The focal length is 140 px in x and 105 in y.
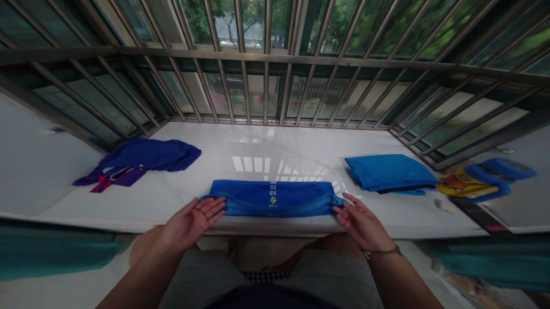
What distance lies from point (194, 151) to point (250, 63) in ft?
1.930

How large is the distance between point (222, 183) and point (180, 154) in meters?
0.267

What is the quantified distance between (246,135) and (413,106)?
1.032 m

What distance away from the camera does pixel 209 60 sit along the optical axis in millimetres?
591

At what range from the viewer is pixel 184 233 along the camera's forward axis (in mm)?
321

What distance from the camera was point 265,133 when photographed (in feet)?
3.139

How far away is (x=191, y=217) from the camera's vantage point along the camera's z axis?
0.357m

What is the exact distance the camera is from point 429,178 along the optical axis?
0.492m

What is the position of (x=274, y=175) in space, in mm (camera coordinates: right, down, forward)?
(-4, 399, 2030)

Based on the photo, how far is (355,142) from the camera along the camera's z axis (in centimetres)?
97.4

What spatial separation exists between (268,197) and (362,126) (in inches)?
33.09

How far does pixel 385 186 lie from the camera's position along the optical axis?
50.0 cm

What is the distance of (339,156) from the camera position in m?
1.065

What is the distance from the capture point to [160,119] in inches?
30.97

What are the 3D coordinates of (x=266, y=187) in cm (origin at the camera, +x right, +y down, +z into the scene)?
(-3.4, 16.1, 52.4)

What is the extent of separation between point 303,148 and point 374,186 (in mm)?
580

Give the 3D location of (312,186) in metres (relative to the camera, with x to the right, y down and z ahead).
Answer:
(0.139, 0.156, 0.519)
